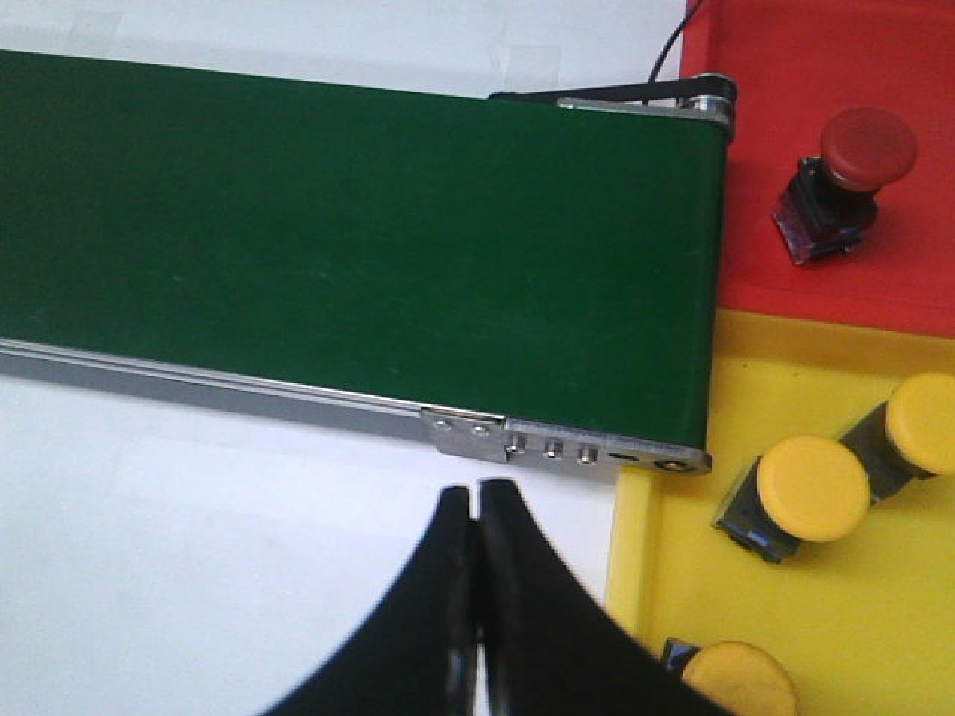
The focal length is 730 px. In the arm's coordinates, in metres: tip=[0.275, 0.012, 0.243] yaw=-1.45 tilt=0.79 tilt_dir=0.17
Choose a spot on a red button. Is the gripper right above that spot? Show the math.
Red button: at (867, 142)
Spot straight below the gripper: (520, 632)
Error right in the picture ~ 0.156 m
Error up in the picture ~ 0.186 m
Picture right, in the arm's axes = (cos(yaw), sin(yaw)) = (cos(-1.45), sin(-1.45)) = (0.121, -0.993)
Picture up, in the arm's axes = (-sin(yaw), cos(yaw)) = (0.993, 0.121)
Move = error right * picture right + error up * picture up = 0.156 * (0.121, -0.993) + 0.186 * (0.993, 0.121) = (0.204, -0.132) m
Target = tip + move = (0.275, 0.012) + (0.204, -0.132) = (0.479, -0.120) m
Length of the move = sqrt(0.204**2 + (-0.132)**2) = 0.243 m
Lined up (within 0.02 m)? 0.243 >= 0.02, so no
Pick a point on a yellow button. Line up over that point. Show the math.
Yellow button: at (811, 478)
Spot straight below the gripper: (520, 632)
Error right in the picture ~ 0.107 m
Error up in the picture ~ 0.044 m
Picture right, in the arm's axes = (cos(yaw), sin(yaw)) = (cos(-1.45), sin(-1.45)) = (0.121, -0.993)
Picture up, in the arm's axes = (-sin(yaw), cos(yaw)) = (0.993, 0.121)
Move = error right * picture right + error up * picture up = 0.107 * (0.121, -0.993) + 0.044 * (0.993, 0.121) = (0.057, -0.101) m
Target = tip + move = (0.275, 0.012) + (0.057, -0.101) = (0.332, -0.089) m
Length of the move = sqrt(0.057**2 + (-0.101)**2) = 0.116 m
Already lined up (within 0.02 m)? 0.116 >= 0.02, so no
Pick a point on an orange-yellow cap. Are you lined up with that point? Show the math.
Orange-yellow cap: at (731, 671)
Spot straight below the gripper: (520, 632)
Error right in the picture ~ 0.070 m
Error up in the picture ~ -0.018 m
Picture right, in the arm's axes = (cos(yaw), sin(yaw)) = (cos(-1.45), sin(-1.45)) = (0.121, -0.993)
Picture up, in the arm's axes = (-sin(yaw), cos(yaw)) = (0.993, 0.121)
Move = error right * picture right + error up * picture up = 0.070 * (0.121, -0.993) + (-0.018) * (0.993, 0.121) = (-0.009, -0.072) m
Target = tip + move = (0.275, 0.012) + (-0.009, -0.072) = (0.266, -0.060) m
Length of the move = sqrt((-0.009)**2 + (-0.072)**2) = 0.073 m
Lined up (within 0.02 m)? 0.073 >= 0.02, so no
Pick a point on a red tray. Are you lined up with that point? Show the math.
Red tray: at (803, 60)
Spot straight below the gripper: (520, 632)
Error right in the picture ~ 0.175 m
Error up in the picture ~ 0.301 m
Picture right, in the arm's axes = (cos(yaw), sin(yaw)) = (cos(-1.45), sin(-1.45)) = (0.121, -0.993)
Picture up, in the arm's axes = (-sin(yaw), cos(yaw)) = (0.993, 0.121)
Move = error right * picture right + error up * picture up = 0.175 * (0.121, -0.993) + 0.301 * (0.993, 0.121) = (0.320, -0.137) m
Target = tip + move = (0.275, 0.012) + (0.320, -0.137) = (0.595, -0.125) m
Length of the move = sqrt(0.320**2 + (-0.137)**2) = 0.348 m
Lined up (within 0.02 m)? 0.348 >= 0.02, so no
